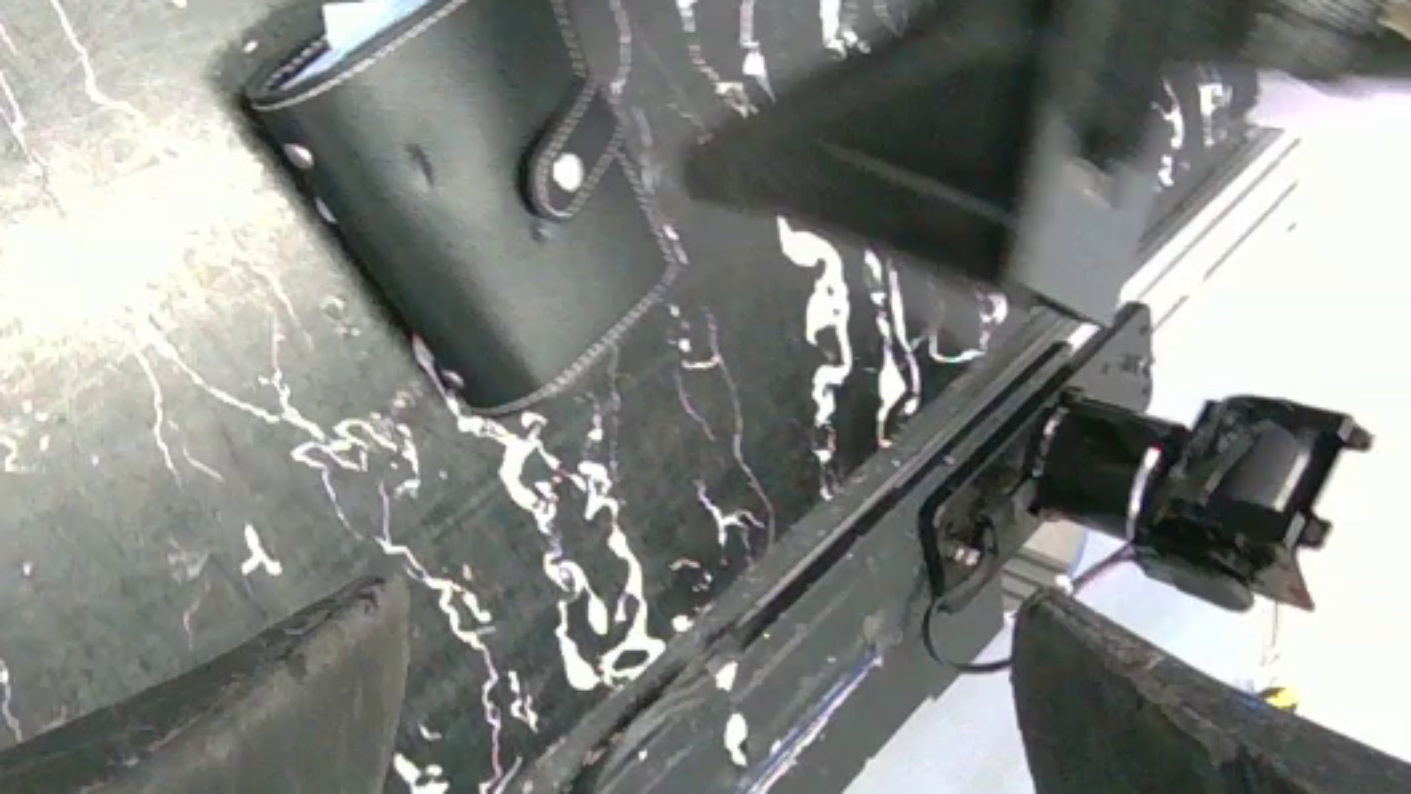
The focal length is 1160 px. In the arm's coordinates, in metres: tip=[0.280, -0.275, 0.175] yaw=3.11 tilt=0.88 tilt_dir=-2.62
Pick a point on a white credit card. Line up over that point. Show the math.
White credit card: pixel (355, 19)
Going straight down, the gripper lands at: (147, 300)
Offset right in the picture: about 0.058 m
Offset up in the picture: about 0.056 m
Picture right, in the arm's axes = (cos(yaw), sin(yaw)) = (cos(3.11), sin(3.11)) = (-1.000, 0.032)
Picture up, in the arm's axes = (-sin(yaw), cos(yaw)) = (-0.032, -1.000)
Move = offset right * picture right + offset up * picture up = 0.058 * (-1.000, 0.032) + 0.056 * (-0.032, -1.000) = (-0.060, -0.054) m
Target = tip + move = (0.280, -0.275) + (-0.060, -0.054) = (0.220, -0.329) m
Length of the move = sqrt((-0.060)^2 + (-0.054)^2) = 0.081 m
Lined up to begin with (within 0.02 m)? 0.081 >= 0.02, so no
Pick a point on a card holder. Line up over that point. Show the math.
Card holder: pixel (448, 139)
Going straight down, the gripper lands at: (147, 300)
Offset right in the picture: about 0.065 m
Offset up in the picture: about 0.030 m
Picture right, in the arm's axes = (cos(yaw), sin(yaw)) = (cos(3.11), sin(3.11)) = (-1.000, 0.032)
Picture up, in the arm's axes = (-sin(yaw), cos(yaw)) = (-0.032, -1.000)
Move = offset right * picture right + offset up * picture up = 0.065 * (-1.000, 0.032) + 0.030 * (-0.032, -1.000) = (-0.066, -0.028) m
Target = tip + move = (0.280, -0.275) + (-0.066, -0.028) = (0.214, -0.303) m
Length of the move = sqrt((-0.066)^2 + (-0.028)^2) = 0.072 m
Lined up to begin with (within 0.02 m)? 0.072 >= 0.02, so no
